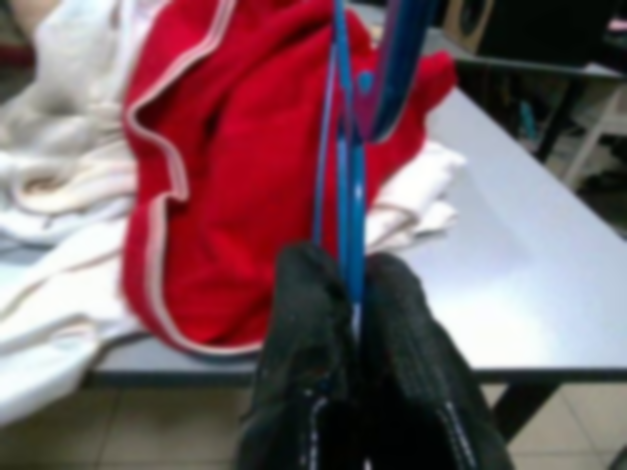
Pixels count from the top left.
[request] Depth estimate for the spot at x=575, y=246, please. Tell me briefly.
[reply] The spot at x=575, y=246 sits 13.0 in from the camera.
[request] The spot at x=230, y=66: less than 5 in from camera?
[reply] Nope
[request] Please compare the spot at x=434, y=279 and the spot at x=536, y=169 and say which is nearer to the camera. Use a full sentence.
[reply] For the spot at x=434, y=279 versus the spot at x=536, y=169, closer to the camera is the spot at x=434, y=279.
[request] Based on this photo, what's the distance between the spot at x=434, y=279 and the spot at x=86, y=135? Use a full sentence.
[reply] Between the spot at x=434, y=279 and the spot at x=86, y=135, the distance is 10.1 in.
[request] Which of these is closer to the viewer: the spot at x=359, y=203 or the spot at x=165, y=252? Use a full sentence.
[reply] Of the spot at x=359, y=203 and the spot at x=165, y=252, the camera is closer to the spot at x=359, y=203.
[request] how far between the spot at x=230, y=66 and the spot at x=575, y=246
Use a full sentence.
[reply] The spot at x=230, y=66 and the spot at x=575, y=246 are 12.0 in apart.
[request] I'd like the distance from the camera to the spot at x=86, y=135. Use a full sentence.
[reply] In this image, the depth of the spot at x=86, y=135 is roughly 10.8 in.
